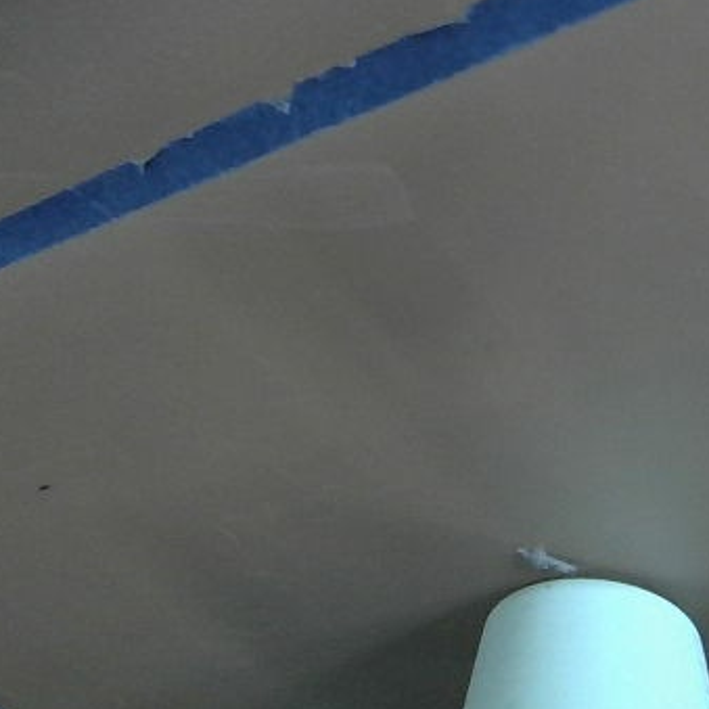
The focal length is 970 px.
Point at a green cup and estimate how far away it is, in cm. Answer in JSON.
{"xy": [599, 670], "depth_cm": 22.7}
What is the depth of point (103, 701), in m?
0.345
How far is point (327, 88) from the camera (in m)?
0.162
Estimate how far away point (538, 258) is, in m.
0.180
